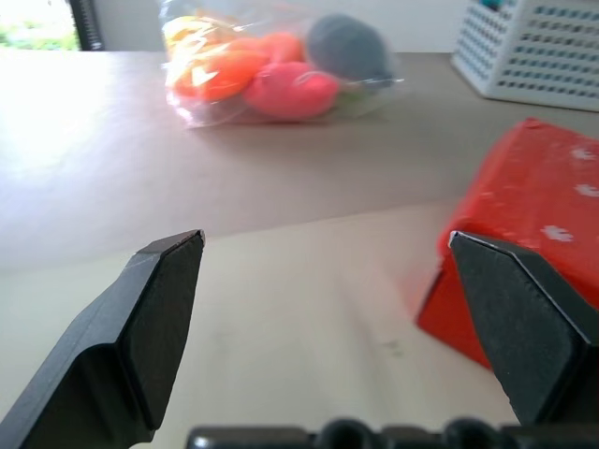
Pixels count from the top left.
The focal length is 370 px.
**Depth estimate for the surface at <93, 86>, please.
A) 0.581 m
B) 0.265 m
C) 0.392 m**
C) 0.392 m

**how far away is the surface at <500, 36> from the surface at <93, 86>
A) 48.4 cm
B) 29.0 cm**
A) 48.4 cm

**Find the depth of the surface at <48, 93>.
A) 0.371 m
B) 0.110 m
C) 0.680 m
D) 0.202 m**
A) 0.371 m

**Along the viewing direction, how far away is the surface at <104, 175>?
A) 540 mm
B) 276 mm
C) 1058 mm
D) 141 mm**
B) 276 mm

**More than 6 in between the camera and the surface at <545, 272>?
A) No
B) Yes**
A) No

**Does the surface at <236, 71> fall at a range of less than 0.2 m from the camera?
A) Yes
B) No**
B) No

